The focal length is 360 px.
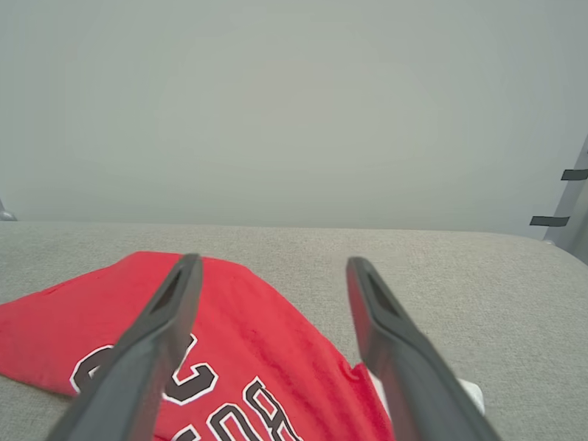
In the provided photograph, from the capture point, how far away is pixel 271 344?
298 mm

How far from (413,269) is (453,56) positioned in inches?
14.57

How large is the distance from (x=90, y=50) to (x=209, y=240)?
0.425 metres

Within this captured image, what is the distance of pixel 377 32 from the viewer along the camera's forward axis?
0.578 m

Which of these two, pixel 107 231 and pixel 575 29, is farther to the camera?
pixel 575 29

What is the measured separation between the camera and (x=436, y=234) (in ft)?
1.743

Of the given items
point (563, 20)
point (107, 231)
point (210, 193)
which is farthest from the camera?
point (210, 193)

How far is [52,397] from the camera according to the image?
0.260m

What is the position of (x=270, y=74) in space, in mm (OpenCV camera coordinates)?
(-41, -246, 615)

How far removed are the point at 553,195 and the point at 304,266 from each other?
55.0 centimetres

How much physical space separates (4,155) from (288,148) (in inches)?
24.29

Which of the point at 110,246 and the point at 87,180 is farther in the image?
the point at 87,180

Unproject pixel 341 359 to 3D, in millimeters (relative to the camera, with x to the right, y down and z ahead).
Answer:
(39, 114, 295)

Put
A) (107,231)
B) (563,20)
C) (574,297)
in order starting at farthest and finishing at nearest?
(563,20)
(107,231)
(574,297)

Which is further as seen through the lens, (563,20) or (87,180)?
(87,180)

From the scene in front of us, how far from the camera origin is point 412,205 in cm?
72.4

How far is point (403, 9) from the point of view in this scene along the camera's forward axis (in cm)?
56.1

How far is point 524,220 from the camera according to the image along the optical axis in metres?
0.729

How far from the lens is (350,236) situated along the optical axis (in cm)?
50.9

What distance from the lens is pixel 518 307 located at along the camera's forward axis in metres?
0.384

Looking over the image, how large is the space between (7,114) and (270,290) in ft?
2.291

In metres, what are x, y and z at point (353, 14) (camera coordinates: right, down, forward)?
(0.090, -0.315, 0.568)

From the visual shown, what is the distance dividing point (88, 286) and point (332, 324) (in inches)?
9.60
